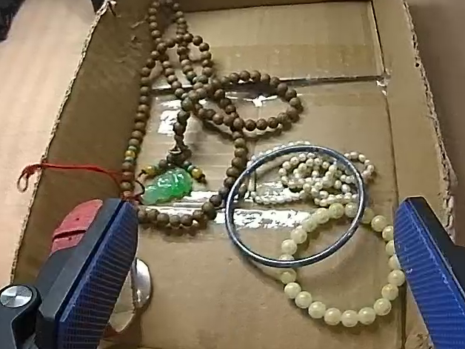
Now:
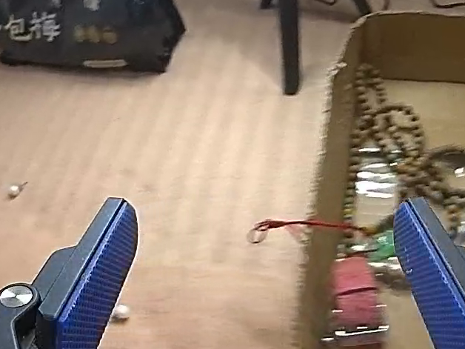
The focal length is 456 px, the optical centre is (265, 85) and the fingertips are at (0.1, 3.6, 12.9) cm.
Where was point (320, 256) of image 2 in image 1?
[60, 198]
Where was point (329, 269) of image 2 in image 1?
[68, 212]
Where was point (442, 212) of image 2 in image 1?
[230, 147]
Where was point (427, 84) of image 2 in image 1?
[238, 10]
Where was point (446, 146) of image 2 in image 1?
[239, 73]
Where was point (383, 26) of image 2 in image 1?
out of view
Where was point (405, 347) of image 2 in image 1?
[173, 300]
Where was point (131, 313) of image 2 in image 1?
out of view
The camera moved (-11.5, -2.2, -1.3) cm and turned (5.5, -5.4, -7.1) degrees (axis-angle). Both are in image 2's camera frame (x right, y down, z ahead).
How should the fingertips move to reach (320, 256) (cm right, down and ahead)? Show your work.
Match in image 1: (60, 198)
Lens distortion: too large to triangulate
Depth by eye ≈ 22.4 cm
Right of the camera ≈ 2.9 cm
Down from the camera ≈ 8.9 cm
From the fingertips = (right, down, depth) − fingertips = (2.9, 8.9, 22.4) − (0.1, 3.6, 12.9) = (2.8, 5.3, 9.5) cm
Is that point where the fingertips would close? no
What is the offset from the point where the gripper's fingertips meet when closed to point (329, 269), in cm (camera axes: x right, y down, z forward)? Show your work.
Match in image 1: (68, 212)
Lens distortion: too large to triangulate
Depth by eye ≈ 23.5 cm
Right of the camera ≈ 3.5 cm
Down from the camera ≈ 10.1 cm
From the fingertips = (right, down, depth) − fingertips = (3.5, 10.1, 23.5) − (0.1, 3.6, 12.9) = (3.4, 6.5, 10.6) cm
Is that point where the fingertips would close? no
